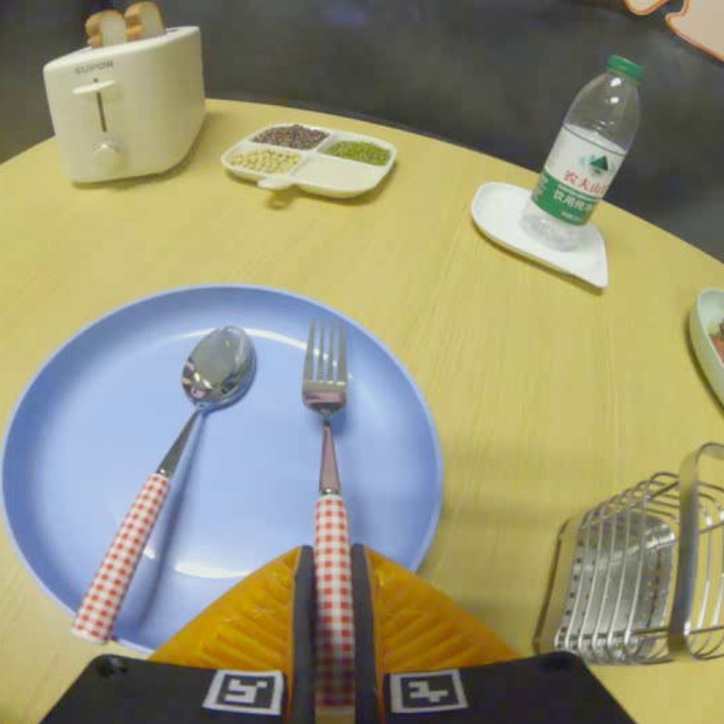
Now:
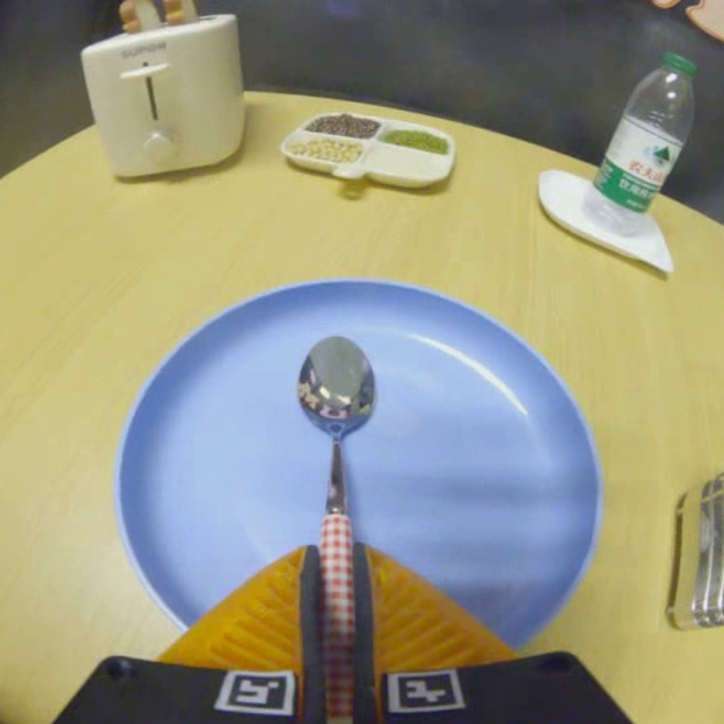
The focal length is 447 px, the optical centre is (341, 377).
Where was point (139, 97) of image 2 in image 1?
[90, 111]
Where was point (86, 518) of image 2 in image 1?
out of view
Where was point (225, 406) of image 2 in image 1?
[107, 400]
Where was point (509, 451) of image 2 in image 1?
[358, 463]
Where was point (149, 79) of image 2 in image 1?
[98, 94]
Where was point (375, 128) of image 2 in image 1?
[320, 139]
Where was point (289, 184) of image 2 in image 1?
[224, 193]
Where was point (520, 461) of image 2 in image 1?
[367, 474]
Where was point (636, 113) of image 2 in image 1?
[575, 121]
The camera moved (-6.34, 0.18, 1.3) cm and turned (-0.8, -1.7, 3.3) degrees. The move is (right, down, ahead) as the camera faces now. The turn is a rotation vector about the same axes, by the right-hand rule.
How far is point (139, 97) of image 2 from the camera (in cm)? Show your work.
Same point in image 1: (90, 111)
Lens distortion: too large to triangulate
Depth by eye ≈ 26.7 cm
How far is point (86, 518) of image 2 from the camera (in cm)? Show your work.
Same point in image 1: out of view, so can't triangulate
Depth by eye ≈ 18.3 cm
